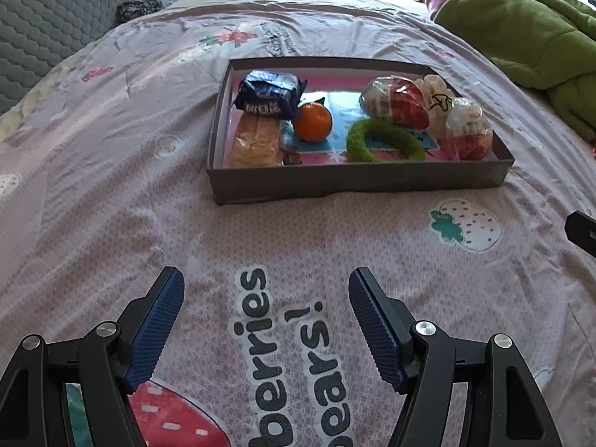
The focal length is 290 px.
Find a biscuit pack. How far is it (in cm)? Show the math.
Position in the image: (255, 141)
Endpoints: (233, 140), (279, 140)
Size in pixels = 279 - 233 = 46 px
Physical size: about 3.8 cm
Depth = focal length * physical size / size in pixels = 290 * 3.8 / 46 = 24.0 cm
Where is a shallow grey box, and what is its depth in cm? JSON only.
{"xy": [357, 180], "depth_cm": 21.7}
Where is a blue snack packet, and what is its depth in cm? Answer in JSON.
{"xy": [269, 92], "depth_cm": 23.7}
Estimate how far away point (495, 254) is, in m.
0.168
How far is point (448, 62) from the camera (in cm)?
42.7
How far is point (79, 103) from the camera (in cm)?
35.6
